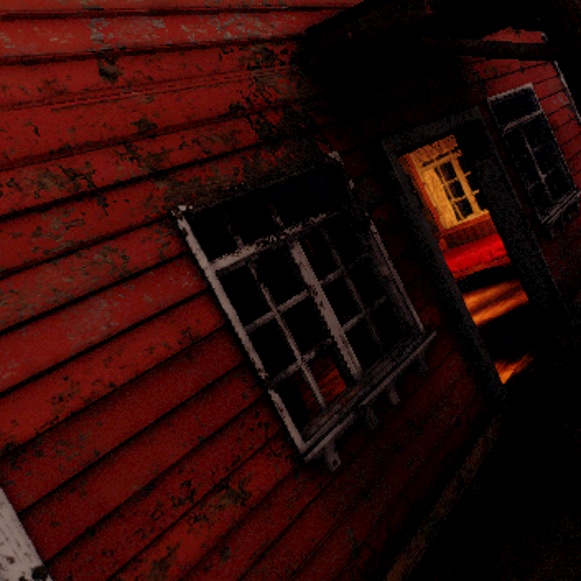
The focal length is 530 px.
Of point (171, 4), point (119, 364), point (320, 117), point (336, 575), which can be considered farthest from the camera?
point (320, 117)

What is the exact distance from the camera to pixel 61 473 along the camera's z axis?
2.23m

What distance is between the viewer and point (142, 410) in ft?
8.11

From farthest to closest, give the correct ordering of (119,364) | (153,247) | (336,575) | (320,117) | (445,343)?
(445,343) → (320,117) → (336,575) → (153,247) → (119,364)

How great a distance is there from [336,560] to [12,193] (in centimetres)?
242

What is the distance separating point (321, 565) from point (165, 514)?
0.96 metres

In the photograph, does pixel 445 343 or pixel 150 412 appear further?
pixel 445 343

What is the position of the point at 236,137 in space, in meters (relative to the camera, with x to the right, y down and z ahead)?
(-0.30, -0.91, 3.17)

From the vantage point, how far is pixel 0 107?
7.99 ft

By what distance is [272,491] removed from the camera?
2.78 m

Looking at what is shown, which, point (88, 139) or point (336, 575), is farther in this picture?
point (336, 575)

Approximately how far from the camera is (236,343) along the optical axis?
2.85m

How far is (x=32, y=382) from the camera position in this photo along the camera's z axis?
2256 mm

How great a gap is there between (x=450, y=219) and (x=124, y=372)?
25.0 feet

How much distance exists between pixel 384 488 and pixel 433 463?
0.52 metres

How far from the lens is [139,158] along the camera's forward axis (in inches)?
109

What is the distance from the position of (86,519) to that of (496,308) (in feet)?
18.3

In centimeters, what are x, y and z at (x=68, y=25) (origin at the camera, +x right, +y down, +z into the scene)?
(-107, -130, 271)

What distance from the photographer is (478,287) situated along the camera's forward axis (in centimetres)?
796

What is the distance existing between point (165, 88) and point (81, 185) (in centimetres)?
78

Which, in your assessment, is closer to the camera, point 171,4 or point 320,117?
point 171,4

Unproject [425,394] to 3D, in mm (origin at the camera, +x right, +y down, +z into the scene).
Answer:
(976, 740, 3676)

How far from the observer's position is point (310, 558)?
2812 mm
